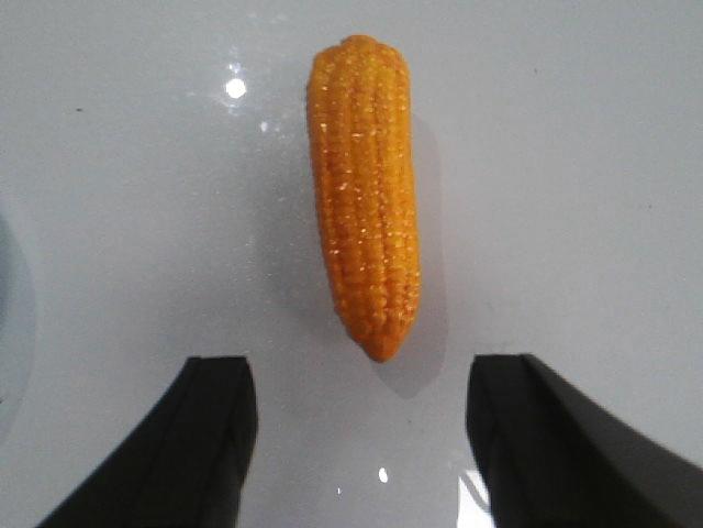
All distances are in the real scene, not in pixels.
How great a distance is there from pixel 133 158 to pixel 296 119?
83 millimetres

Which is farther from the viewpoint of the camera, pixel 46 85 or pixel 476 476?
pixel 46 85

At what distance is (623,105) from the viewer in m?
0.254

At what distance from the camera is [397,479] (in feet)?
0.765

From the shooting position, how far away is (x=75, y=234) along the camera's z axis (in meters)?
0.266

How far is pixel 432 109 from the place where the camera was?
0.859ft

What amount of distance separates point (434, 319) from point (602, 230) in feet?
0.280

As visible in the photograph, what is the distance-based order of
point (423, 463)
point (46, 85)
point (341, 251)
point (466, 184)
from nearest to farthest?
point (341, 251)
point (423, 463)
point (466, 184)
point (46, 85)

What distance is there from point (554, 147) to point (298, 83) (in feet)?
0.418

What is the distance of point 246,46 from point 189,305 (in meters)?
0.134

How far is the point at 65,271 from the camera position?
263 millimetres

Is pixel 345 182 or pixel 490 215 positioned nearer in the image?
pixel 345 182

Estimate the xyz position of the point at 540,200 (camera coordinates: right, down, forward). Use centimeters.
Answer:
(8.9, -2.3, 24.9)

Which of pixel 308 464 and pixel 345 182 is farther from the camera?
pixel 308 464

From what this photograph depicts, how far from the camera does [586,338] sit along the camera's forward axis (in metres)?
0.236

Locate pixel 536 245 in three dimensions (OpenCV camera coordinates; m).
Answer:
(0.085, -0.002, 0.246)

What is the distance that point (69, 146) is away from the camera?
0.902 feet

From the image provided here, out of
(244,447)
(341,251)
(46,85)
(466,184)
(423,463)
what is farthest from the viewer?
(46,85)

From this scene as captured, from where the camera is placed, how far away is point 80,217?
0.267 m

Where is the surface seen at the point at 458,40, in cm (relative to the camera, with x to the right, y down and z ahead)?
(5.5, -10.4, 26.8)

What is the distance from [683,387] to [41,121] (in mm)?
326

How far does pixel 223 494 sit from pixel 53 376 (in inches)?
8.02

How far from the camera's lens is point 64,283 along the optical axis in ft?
0.858
